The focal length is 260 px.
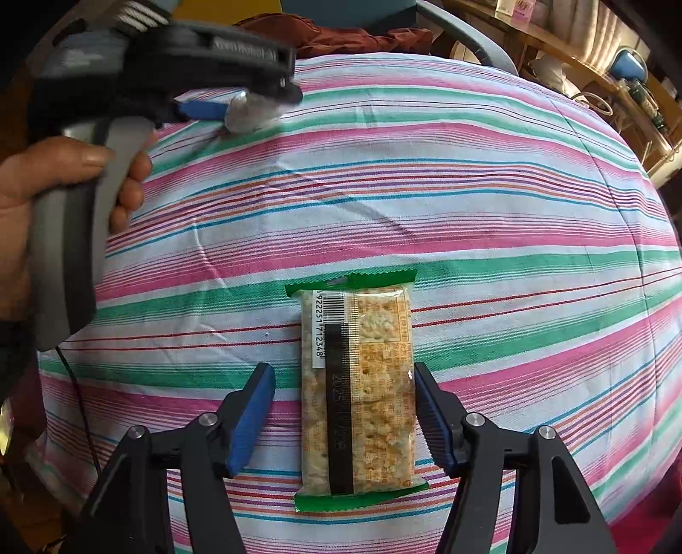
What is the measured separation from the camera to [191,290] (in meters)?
0.167

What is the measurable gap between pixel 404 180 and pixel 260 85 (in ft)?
0.491

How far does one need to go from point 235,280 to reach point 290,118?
0.555 feet

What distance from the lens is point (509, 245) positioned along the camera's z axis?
0.157 meters

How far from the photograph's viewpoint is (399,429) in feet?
0.383

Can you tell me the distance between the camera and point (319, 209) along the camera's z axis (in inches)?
6.90

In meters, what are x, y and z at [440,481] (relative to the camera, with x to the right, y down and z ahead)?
(0.060, 0.109, 0.120)

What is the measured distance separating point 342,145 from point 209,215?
12.2 centimetres

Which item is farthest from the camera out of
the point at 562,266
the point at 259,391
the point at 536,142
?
the point at 536,142

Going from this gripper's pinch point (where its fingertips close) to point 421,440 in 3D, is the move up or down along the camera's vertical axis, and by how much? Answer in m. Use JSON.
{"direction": "down", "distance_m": 0.045}

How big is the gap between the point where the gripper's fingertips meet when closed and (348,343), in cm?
1.5

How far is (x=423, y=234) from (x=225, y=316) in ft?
0.459

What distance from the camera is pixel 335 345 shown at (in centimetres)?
13.1

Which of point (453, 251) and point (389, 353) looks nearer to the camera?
point (389, 353)

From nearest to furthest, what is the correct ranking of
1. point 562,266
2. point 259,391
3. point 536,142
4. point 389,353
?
point 259,391 < point 389,353 < point 562,266 < point 536,142

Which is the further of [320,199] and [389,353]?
[320,199]

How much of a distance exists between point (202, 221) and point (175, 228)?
0.095 feet

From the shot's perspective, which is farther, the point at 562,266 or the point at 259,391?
the point at 562,266

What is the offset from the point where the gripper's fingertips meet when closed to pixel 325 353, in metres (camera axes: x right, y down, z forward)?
(-0.008, -0.009, 0.001)

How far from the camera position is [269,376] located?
4.64 inches

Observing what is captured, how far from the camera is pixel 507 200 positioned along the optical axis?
167 mm

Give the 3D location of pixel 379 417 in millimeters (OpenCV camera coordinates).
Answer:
(20, 59, 120)

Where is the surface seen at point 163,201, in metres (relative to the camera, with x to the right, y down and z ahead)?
(-0.167, -0.092, 0.196)

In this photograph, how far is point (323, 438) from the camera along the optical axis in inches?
4.69

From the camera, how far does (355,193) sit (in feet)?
0.580

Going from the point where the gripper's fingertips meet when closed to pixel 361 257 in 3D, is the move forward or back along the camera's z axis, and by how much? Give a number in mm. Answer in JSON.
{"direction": "forward", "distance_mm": 33}

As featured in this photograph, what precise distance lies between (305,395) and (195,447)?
7.1cm
